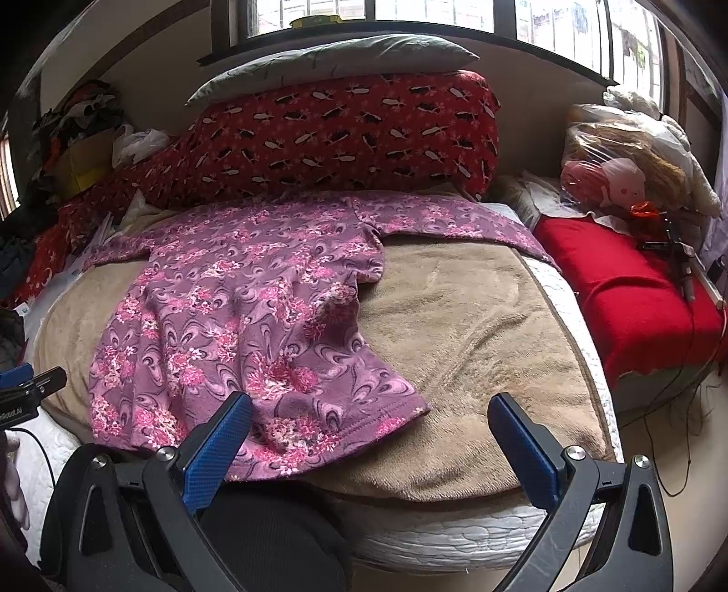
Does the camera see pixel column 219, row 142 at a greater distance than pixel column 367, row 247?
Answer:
yes
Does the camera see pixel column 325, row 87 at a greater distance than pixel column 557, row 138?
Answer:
no
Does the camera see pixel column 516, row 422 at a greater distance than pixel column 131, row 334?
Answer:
no
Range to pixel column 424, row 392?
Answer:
about 237 millimeters
